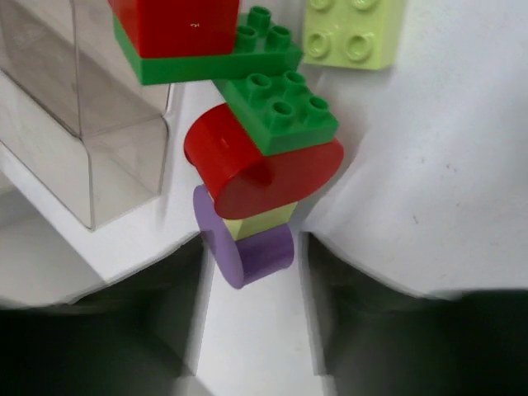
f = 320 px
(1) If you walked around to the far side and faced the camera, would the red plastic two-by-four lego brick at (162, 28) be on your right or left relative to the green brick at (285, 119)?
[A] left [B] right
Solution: [B] right
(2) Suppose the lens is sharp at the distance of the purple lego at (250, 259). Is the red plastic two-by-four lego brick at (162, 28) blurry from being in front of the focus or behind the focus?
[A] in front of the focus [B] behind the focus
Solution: [A] in front of the focus
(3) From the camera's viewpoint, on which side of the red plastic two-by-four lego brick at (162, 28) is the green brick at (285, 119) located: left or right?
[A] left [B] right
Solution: [B] right
